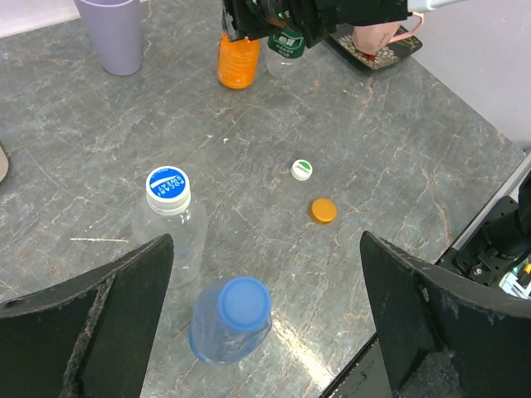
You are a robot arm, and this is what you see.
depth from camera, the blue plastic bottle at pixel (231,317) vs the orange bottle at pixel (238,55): closer
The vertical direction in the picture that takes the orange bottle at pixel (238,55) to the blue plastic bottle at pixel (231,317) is down.
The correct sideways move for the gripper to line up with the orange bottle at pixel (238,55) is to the left.
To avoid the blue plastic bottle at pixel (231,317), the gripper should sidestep right.
